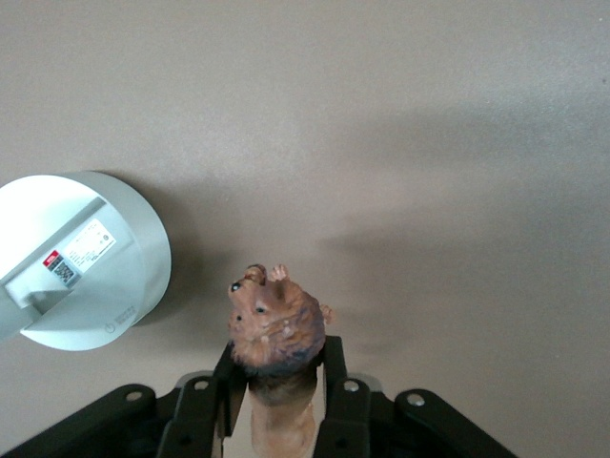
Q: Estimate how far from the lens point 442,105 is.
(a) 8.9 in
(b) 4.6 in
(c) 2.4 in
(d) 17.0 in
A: (a) 8.9 in
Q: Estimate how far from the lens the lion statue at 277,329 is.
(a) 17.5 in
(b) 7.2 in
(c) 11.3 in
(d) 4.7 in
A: (d) 4.7 in
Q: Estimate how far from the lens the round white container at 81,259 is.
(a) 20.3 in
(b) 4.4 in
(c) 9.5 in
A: (c) 9.5 in
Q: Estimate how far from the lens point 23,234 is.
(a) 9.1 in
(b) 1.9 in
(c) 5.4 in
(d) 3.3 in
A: (a) 9.1 in
